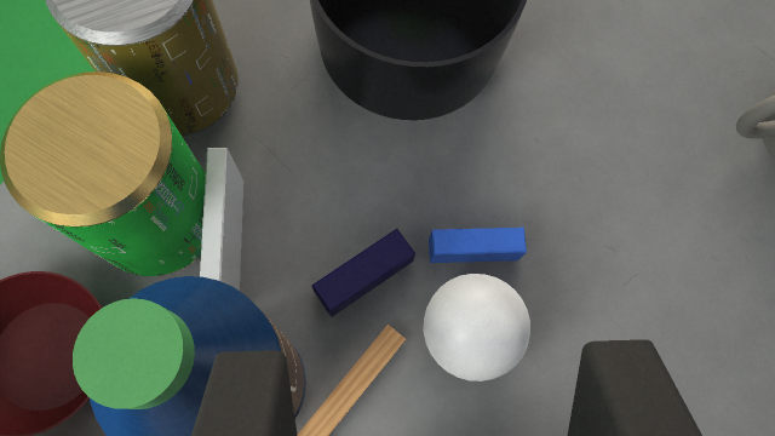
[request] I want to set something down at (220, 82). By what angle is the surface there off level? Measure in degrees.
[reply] 90
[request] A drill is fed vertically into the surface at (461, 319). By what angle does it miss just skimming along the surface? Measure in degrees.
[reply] 66
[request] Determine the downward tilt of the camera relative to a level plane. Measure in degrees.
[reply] 73
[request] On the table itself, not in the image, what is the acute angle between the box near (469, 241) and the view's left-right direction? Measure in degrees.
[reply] 2
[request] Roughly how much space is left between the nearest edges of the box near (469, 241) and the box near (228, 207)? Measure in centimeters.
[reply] 11.1
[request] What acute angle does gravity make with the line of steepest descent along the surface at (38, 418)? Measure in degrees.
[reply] 31
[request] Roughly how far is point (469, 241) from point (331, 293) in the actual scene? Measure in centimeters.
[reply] 8.3
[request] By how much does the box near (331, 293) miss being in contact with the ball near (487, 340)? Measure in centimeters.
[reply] 2.5
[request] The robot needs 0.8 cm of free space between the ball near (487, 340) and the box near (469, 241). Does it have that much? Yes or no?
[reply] yes
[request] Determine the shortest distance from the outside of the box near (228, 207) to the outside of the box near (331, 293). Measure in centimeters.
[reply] 4.3
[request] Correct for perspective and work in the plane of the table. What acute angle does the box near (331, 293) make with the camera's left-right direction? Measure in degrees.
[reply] 35
